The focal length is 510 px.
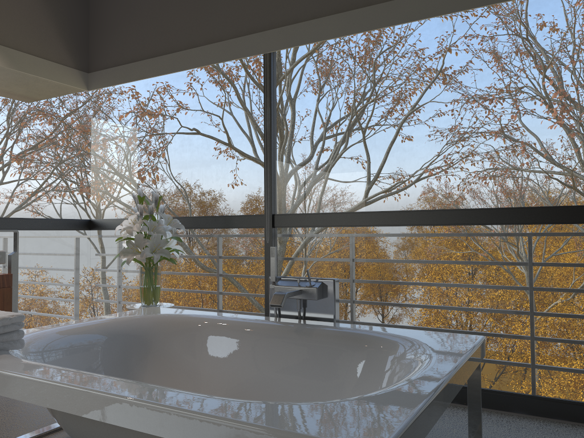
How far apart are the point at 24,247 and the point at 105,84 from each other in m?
2.74

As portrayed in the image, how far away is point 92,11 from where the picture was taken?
4.34m

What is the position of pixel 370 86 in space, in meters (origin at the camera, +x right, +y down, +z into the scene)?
(2.77, -4.47, 17.71)

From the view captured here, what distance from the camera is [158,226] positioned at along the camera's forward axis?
10.6 ft

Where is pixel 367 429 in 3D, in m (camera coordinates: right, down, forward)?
(0.17, 0.49, 1.16)

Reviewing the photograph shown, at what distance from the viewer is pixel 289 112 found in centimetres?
540

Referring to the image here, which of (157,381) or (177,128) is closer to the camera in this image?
(157,381)

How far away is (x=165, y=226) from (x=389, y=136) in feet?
7.96

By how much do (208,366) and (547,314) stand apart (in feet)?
13.9

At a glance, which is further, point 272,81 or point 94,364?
point 272,81

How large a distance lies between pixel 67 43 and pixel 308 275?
3.02m

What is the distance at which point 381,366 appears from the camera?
2.13m

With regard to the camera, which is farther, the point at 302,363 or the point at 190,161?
the point at 190,161

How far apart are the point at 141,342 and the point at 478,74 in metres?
3.70

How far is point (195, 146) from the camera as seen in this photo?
19.5 ft

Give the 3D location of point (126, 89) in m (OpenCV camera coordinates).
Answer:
(-2.25, -1.68, 6.86)

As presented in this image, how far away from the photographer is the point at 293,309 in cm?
271

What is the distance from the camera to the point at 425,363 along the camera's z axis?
1.74 meters

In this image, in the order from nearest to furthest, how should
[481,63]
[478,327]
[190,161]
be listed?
[481,63], [190,161], [478,327]

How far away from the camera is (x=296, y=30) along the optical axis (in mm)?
3329

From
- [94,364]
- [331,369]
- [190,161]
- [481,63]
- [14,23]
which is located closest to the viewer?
[331,369]

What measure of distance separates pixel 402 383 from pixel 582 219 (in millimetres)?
1594

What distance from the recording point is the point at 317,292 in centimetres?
257
